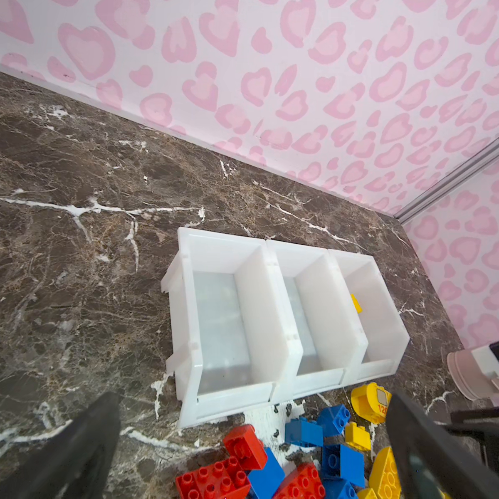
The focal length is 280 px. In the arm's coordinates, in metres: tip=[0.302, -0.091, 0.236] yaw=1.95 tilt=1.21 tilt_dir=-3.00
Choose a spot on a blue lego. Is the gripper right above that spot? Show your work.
Blue lego: at (303, 432)
Spot straight below the gripper: (116, 457)
Offset right in the image ≈ 0.189 m
Offset up in the image ≈ 0.027 m
Image right, in the arm's axes = (cos(yaw), sin(yaw)) = (cos(1.95), sin(1.95)) = (-0.370, 0.929)
Image up, in the arm's axes = (-sin(yaw), cos(yaw)) = (-0.929, -0.370)
Move = offset right · image right + offset up · image up = 0.189 · (-0.370, 0.929) + 0.027 · (-0.929, -0.370) = (-0.095, 0.166) m
New position = tip + move = (0.302, -0.091) + (-0.095, 0.166) = (0.207, 0.075) m
Length of the move = √((-0.095)² + 0.166²) = 0.191 m
Lined up (within 0.02 m)? 0.191 ≥ 0.02, so no
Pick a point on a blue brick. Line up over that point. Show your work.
Blue brick: at (333, 416)
Spot straight below the gripper: (116, 457)
Offset right in the image ≈ 0.237 m
Offset up in the image ≈ 0.044 m
Image right, in the arm's axes = (cos(yaw), sin(yaw)) = (cos(1.95), sin(1.95)) = (-0.370, 0.929)
Image up, in the arm's axes = (-sin(yaw), cos(yaw)) = (-0.929, -0.370)
Move = offset right · image right + offset up · image up = 0.237 · (-0.370, 0.929) + 0.044 · (-0.929, -0.370) = (-0.129, 0.204) m
New position = tip + move = (0.302, -0.091) + (-0.129, 0.204) = (0.173, 0.113) m
Length of the move = √((-0.129)² + 0.204²) = 0.241 m
Lined up already (within 0.02 m)? 0.241 ≥ 0.02, so no
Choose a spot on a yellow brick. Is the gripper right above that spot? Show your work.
Yellow brick: at (358, 439)
Spot straight below the gripper: (116, 457)
Offset right in the image ≈ 0.298 m
Offset up in the image ≈ 0.028 m
Image right, in the arm's axes = (cos(yaw), sin(yaw)) = (cos(1.95), sin(1.95)) = (-0.370, 0.929)
Image up, in the arm's axes = (-sin(yaw), cos(yaw)) = (-0.929, -0.370)
Move = offset right · image right + offset up · image up = 0.298 · (-0.370, 0.929) + 0.028 · (-0.929, -0.370) = (-0.136, 0.266) m
New position = tip + move = (0.302, -0.091) + (-0.136, 0.266) = (0.166, 0.175) m
Length of the move = √((-0.136)² + 0.266²) = 0.299 m
Lined up (within 0.02 m)? 0.299 ≥ 0.02, so no
